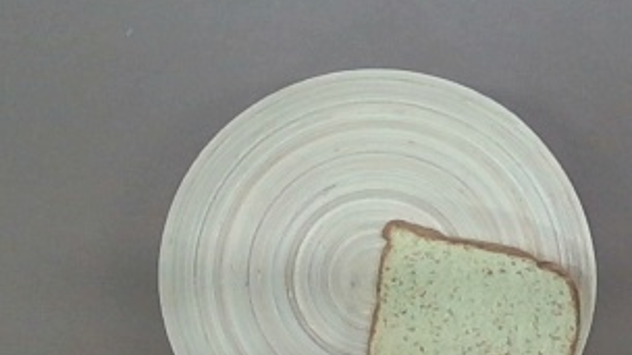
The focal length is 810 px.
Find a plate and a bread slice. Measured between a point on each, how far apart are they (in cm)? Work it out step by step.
Plate: pixel (283, 204), depth ≈ 55.6 cm
Bread slice: pixel (479, 322), depth ≈ 54.9 cm
Offset across the image ≈ 15.7 cm
Depth offset = 55.6 − 54.9 = 0.7 cm
Distance = √(offset across the image² + depth offset²) = √(15.7² + 0.7²) = 15.7 cm
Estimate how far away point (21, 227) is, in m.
0.575
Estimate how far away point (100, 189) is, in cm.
57.2
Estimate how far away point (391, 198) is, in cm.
56.2
